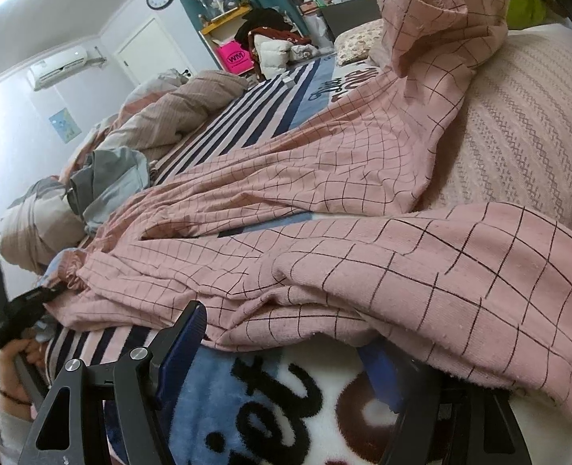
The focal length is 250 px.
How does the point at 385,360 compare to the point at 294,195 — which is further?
the point at 294,195

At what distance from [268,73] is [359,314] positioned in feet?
6.660

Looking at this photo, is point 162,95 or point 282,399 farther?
point 162,95

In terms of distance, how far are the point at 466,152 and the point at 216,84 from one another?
1040 mm

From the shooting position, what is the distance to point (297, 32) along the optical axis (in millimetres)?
1928

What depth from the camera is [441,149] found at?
110mm

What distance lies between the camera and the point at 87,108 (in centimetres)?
197.0

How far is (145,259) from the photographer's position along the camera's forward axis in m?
0.217

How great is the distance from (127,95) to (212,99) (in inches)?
114.31

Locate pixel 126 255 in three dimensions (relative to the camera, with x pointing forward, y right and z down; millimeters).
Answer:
(241, -184, 25)

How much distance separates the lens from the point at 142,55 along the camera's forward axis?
7.523ft

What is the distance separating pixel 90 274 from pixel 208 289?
0.253 meters

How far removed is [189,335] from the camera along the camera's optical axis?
0.084 metres

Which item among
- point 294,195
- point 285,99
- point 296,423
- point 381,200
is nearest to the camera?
point 296,423

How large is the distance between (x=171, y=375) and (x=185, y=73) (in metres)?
3.544

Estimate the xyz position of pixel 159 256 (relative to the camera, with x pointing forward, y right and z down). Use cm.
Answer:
(20.8, -11.8, 2.2)

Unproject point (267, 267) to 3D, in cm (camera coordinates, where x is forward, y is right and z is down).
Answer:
(11.5, -0.9, 1.6)

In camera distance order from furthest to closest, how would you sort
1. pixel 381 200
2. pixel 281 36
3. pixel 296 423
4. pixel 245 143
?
pixel 281 36 → pixel 245 143 → pixel 381 200 → pixel 296 423

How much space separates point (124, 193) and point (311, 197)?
547 millimetres

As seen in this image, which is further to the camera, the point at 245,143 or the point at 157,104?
the point at 157,104

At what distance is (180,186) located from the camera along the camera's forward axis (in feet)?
1.105

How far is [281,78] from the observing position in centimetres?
92.5

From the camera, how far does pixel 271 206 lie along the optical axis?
21.8 cm
